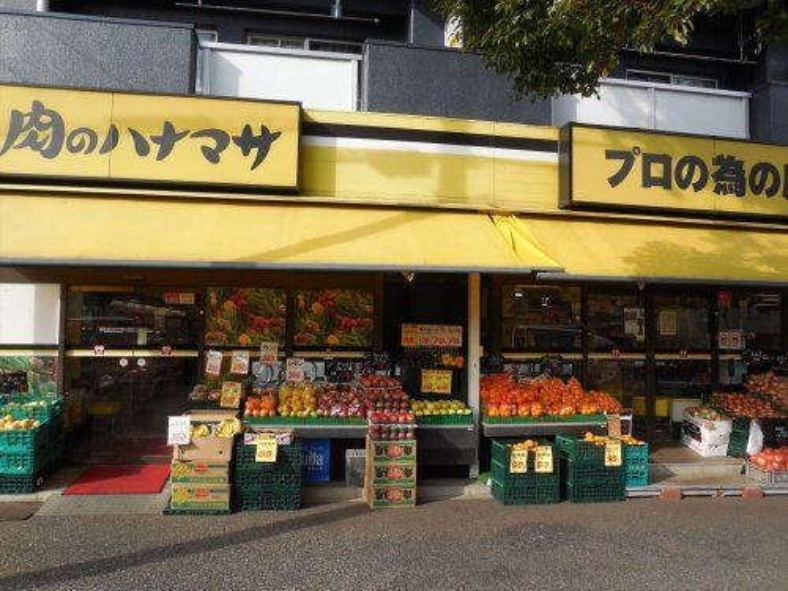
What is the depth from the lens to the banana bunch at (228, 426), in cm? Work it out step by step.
Edges: (216, 427), (241, 427)
Real span across the view ≈ 27.9 cm
Span in pixels = 241 − 216 = 25 px
Focal length ≈ 610 px
Depth = focal length × real span ÷ span in pixels = 610 × 27.9 ÷ 25 = 680.8 cm
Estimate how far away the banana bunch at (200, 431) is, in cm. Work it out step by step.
Edges: (190, 431), (212, 431)
Real span across the view ≈ 23.4 cm
Span in pixels = 212 − 190 = 22 px
Depth = focal length × real span ÷ span in pixels = 610 × 23.4 ÷ 22 = 648.8 cm
